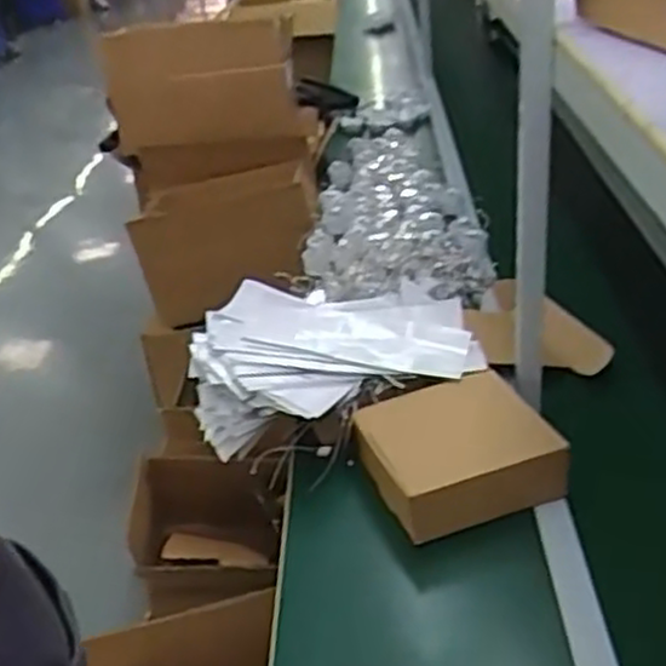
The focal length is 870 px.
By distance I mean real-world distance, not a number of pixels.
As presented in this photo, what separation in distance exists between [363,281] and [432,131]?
856 mm

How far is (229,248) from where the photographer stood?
1868 millimetres

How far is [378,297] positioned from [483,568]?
1.670ft

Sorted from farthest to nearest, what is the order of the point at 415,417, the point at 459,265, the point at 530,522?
the point at 459,265, the point at 415,417, the point at 530,522

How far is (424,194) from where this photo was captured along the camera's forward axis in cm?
173.9

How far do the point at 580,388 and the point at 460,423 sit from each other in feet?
0.756

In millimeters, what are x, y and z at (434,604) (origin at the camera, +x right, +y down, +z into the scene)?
(107, 289, 906)

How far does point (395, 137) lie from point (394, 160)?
179 millimetres

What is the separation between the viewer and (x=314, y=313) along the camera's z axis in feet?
4.087

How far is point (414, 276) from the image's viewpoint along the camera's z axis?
1370 millimetres

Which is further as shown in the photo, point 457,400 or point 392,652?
point 457,400

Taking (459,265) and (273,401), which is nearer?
(273,401)

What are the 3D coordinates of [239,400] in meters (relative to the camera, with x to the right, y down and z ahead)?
(-0.118, 0.085, 1.100)

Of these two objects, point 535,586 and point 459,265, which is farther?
point 459,265

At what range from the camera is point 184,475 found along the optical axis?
1.657m

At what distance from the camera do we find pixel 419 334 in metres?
1.181

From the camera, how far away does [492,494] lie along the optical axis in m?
0.959

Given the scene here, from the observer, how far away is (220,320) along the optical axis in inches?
49.20

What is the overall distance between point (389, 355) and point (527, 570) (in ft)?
1.167

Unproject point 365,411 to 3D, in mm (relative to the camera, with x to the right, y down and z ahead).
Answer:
(40, 98, 1086)

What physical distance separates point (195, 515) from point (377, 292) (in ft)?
2.124

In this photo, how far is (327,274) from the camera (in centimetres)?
159.0

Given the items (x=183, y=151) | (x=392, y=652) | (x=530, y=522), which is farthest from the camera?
(x=183, y=151)
